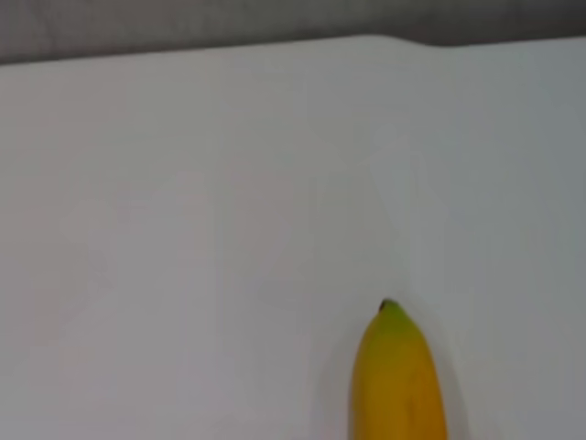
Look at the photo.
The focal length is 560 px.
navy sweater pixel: No navy sweater in view.
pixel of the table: x=230, y=230
